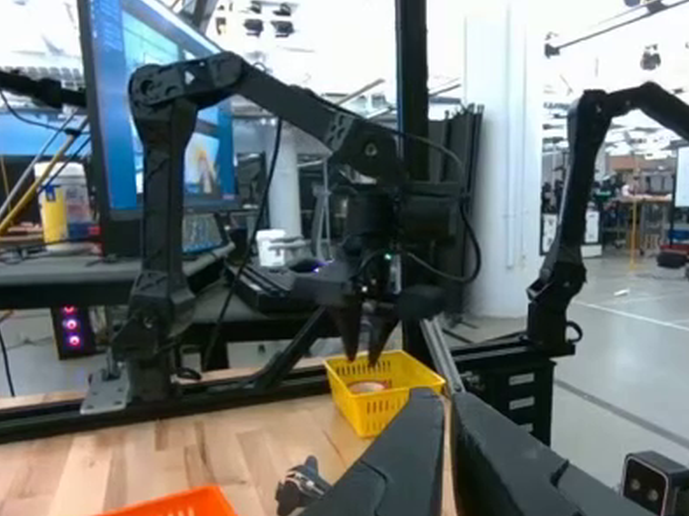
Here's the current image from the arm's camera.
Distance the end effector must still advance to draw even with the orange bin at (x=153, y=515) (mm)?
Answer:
229 mm
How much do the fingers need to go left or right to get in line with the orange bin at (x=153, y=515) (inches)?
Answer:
7.1 in left
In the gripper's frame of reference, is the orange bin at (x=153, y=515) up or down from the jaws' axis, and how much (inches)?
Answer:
8.4 in down
